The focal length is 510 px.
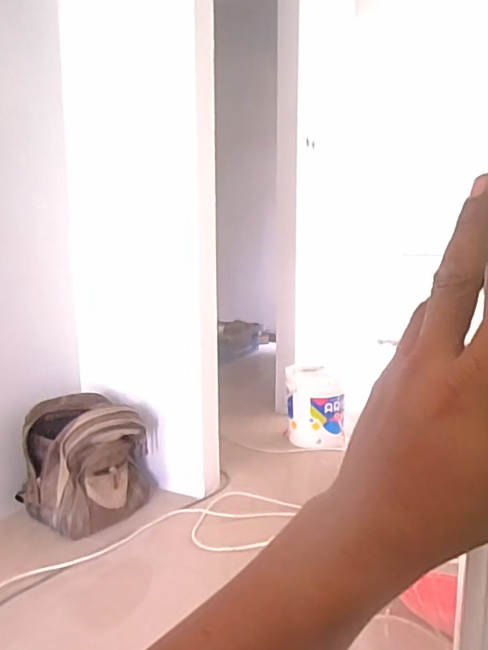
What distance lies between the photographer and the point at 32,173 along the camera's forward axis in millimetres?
1948

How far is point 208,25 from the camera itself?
5.522ft

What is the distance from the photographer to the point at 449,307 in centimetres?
22.8

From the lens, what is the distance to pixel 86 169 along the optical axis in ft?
6.55

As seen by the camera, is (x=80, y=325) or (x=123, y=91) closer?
(x=123, y=91)

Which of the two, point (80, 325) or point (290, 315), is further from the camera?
point (290, 315)

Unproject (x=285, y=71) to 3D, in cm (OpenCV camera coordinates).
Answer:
(20.8, -126.3, 256.4)

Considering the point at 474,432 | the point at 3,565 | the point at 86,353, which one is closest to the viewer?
the point at 474,432

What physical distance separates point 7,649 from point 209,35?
71.19 inches

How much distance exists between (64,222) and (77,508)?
109.3cm

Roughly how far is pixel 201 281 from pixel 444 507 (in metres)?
1.65

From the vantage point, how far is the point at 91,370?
212.3 centimetres

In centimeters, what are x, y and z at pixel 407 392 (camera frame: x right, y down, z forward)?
(7.1, 2.9, 22.5)

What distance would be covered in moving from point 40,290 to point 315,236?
140.5 cm

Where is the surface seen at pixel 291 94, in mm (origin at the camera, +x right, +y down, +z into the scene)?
(236, -1149, 2566)

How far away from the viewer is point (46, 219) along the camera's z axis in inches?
79.72

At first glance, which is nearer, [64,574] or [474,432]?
[474,432]

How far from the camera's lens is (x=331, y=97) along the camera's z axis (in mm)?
2675

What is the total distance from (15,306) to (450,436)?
6.650 feet

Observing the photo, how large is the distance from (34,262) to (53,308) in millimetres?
196

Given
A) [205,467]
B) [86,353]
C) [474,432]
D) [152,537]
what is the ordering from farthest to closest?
[86,353] → [205,467] → [152,537] → [474,432]

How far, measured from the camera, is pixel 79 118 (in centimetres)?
189.0

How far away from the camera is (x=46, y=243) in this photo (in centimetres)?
206.4
